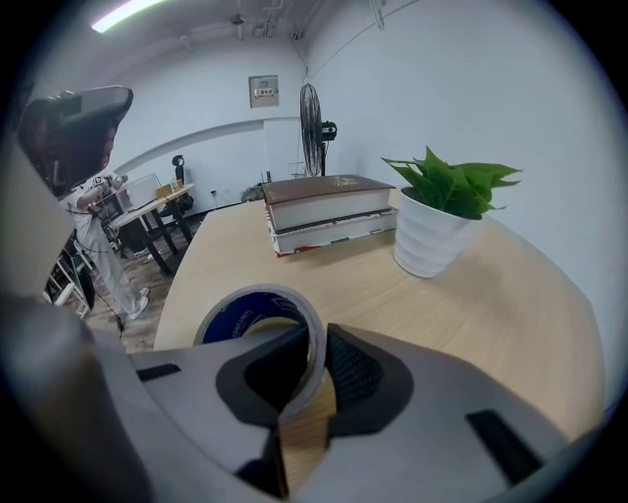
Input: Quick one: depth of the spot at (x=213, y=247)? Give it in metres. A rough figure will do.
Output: about 0.27 metres
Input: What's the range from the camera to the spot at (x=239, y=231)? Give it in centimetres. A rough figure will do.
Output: about 32 centimetres
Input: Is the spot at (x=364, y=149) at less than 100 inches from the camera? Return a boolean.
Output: true
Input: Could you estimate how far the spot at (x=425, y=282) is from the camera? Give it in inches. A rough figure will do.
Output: about 7 inches
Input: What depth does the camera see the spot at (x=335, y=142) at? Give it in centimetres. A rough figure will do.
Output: about 154 centimetres
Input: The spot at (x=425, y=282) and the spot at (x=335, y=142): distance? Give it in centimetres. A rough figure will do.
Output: about 193 centimetres
